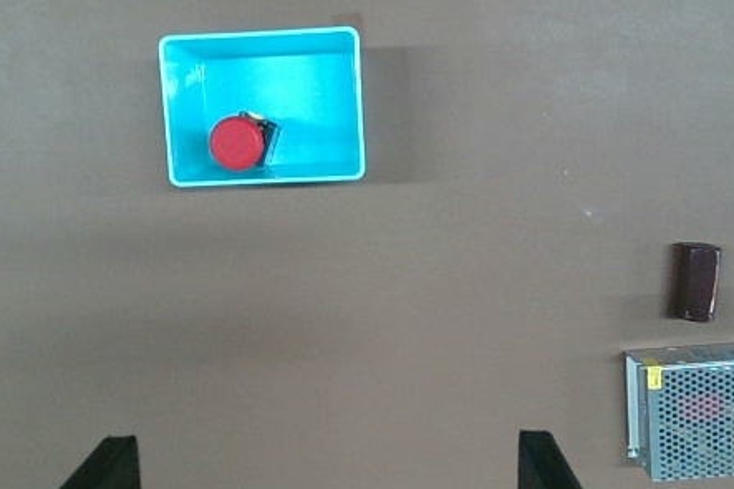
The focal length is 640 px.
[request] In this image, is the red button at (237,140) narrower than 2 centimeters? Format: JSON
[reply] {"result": false}
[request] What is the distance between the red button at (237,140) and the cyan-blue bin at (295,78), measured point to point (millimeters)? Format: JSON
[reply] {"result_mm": 96}
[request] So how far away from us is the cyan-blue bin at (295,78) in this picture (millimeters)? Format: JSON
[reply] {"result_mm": 533}
